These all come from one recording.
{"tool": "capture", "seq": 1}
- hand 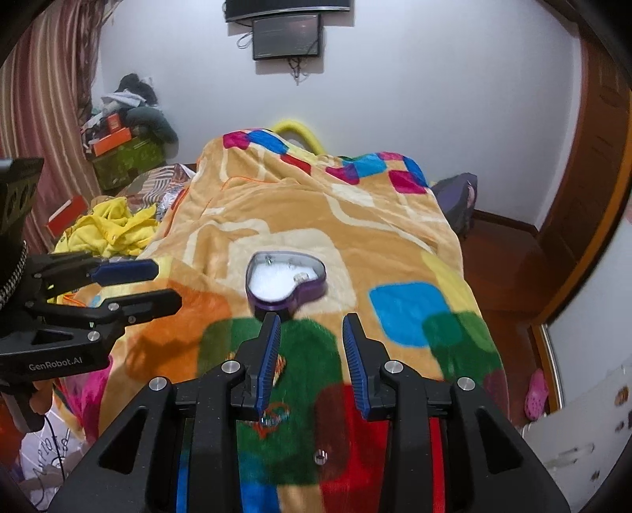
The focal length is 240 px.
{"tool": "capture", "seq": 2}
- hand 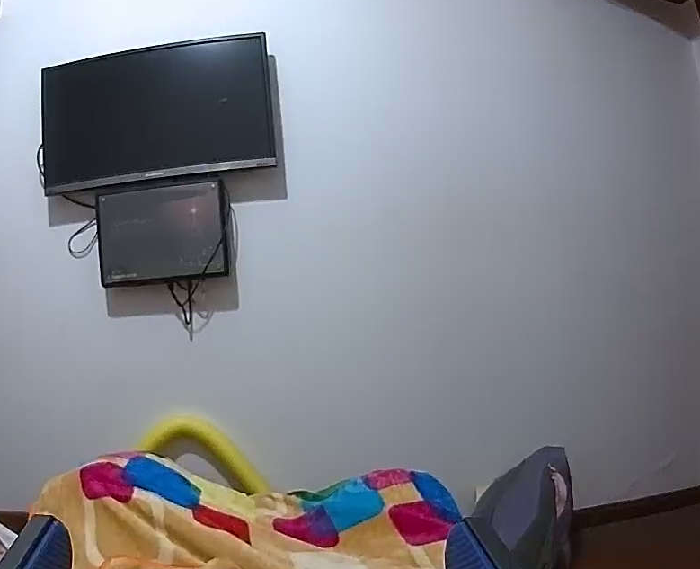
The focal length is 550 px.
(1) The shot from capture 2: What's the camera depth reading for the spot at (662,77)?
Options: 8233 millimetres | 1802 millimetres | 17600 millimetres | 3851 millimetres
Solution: 1802 millimetres
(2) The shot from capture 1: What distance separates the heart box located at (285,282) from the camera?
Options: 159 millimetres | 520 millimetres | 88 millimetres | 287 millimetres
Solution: 287 millimetres
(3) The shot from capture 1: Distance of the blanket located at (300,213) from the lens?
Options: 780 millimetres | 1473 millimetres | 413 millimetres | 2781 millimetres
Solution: 413 millimetres
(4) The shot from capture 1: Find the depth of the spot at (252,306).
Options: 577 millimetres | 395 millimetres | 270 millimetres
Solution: 270 millimetres
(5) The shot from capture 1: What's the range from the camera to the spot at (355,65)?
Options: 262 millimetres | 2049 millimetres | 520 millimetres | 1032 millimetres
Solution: 1032 millimetres
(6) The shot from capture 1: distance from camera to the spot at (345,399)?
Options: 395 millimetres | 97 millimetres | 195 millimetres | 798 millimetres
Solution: 195 millimetres
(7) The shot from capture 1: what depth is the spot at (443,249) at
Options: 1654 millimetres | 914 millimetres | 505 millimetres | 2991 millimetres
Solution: 505 millimetres
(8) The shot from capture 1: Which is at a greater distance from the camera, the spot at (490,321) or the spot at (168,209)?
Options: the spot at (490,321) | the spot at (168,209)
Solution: the spot at (490,321)
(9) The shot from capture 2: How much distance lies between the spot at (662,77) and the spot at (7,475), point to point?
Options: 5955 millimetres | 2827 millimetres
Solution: 2827 millimetres
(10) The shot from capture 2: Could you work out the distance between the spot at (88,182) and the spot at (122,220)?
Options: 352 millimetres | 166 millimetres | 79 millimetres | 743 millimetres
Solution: 166 millimetres
